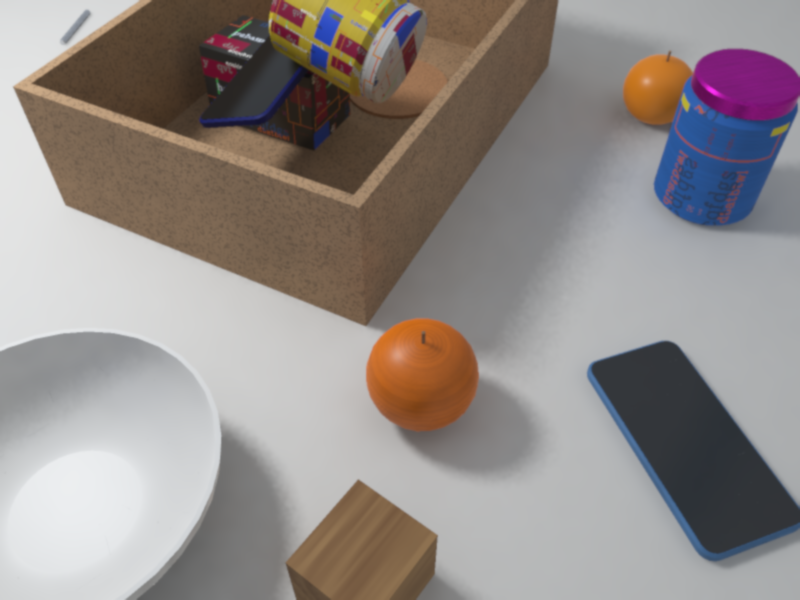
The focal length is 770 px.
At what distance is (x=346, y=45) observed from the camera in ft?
1.884

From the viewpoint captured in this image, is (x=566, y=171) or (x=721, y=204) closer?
(x=721, y=204)

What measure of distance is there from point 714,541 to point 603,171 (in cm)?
35.4

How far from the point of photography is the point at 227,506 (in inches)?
19.04

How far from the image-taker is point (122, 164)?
0.583 metres

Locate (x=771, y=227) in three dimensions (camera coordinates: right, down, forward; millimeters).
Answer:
(315, -61, 649)

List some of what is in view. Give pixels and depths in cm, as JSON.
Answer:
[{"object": "phone", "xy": [255, 90], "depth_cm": 62.4}]

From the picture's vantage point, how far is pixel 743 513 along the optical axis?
0.471 meters

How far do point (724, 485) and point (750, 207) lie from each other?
0.869 feet

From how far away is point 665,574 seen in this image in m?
0.454

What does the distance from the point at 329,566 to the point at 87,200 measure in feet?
1.313

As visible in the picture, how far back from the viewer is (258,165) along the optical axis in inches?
20.36

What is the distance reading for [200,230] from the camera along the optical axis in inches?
23.43

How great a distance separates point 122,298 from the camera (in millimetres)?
599

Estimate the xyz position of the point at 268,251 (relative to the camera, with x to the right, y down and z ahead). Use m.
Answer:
(-0.098, -0.036, 0.571)

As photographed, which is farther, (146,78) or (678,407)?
(146,78)

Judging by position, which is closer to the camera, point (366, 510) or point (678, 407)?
point (366, 510)

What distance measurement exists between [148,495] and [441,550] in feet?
0.614
